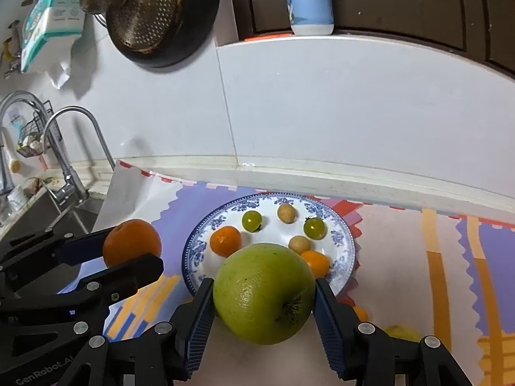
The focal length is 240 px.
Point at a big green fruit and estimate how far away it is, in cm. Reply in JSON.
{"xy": [264, 293], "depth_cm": 8.8}
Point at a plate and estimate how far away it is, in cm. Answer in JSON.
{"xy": [343, 247], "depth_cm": 27.3}
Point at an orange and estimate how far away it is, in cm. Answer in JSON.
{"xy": [132, 242], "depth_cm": 13.0}
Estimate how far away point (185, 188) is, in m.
0.426
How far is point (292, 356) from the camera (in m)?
0.195
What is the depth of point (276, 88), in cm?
28.4
